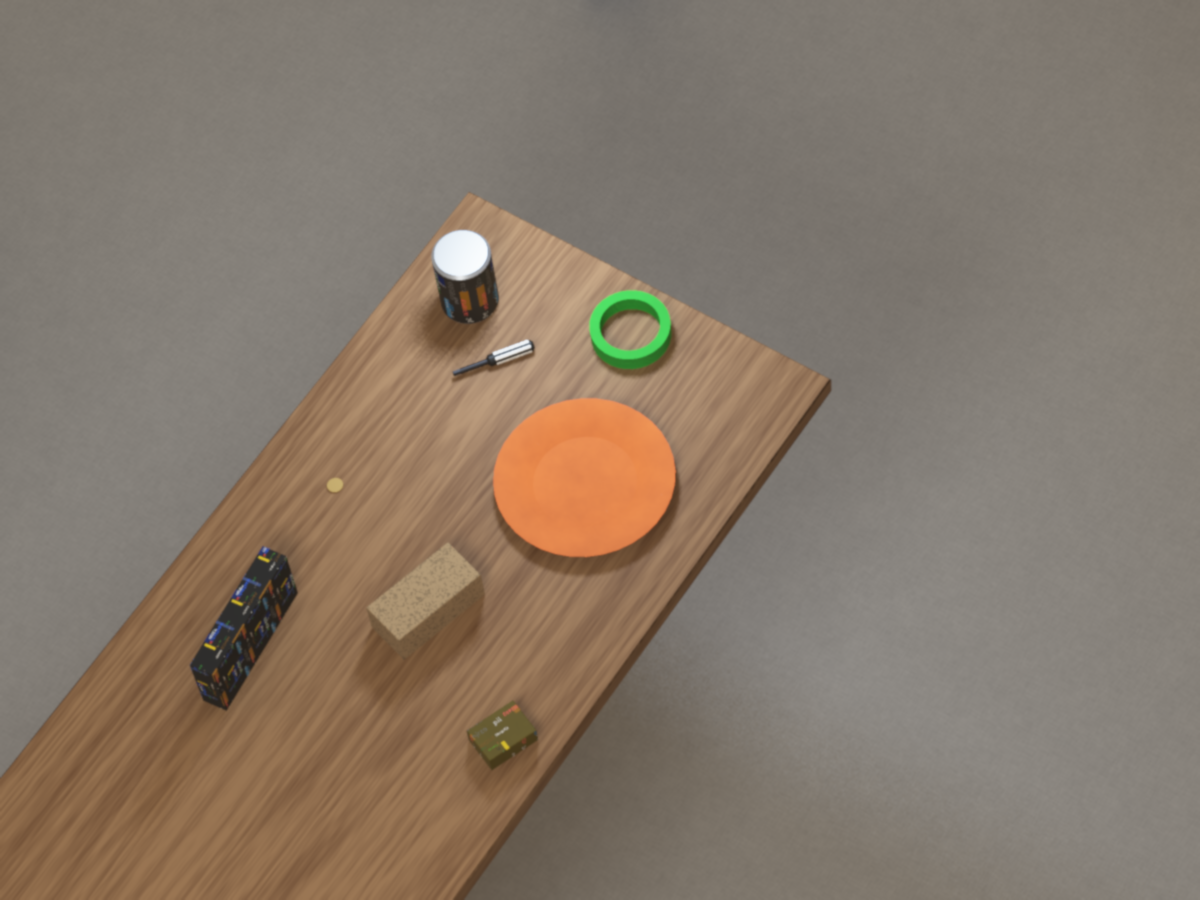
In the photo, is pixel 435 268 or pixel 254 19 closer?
pixel 435 268

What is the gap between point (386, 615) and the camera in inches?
165.32

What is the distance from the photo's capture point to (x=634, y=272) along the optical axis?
18.412ft

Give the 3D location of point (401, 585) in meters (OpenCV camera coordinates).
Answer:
(-0.236, 0.161, 4.218)

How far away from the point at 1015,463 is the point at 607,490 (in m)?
1.237

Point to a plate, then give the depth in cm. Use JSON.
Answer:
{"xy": [584, 477], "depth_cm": 432.9}

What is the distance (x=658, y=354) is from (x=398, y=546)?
1.338 ft

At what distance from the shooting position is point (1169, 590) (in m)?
5.257

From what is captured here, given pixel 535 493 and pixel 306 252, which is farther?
pixel 306 252

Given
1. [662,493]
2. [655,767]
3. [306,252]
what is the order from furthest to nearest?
[306,252]
[655,767]
[662,493]

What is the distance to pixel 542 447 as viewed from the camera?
4.352 m

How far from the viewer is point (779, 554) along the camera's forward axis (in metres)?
5.337

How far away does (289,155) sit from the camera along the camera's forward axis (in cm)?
577.7

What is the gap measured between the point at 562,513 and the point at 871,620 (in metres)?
1.078

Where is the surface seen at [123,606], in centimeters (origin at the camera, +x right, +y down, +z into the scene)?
(-72.3, 23.8, 537.7)

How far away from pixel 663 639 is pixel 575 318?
37.40 inches

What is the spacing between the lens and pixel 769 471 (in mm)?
4337

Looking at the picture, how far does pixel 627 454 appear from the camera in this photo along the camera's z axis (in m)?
4.341
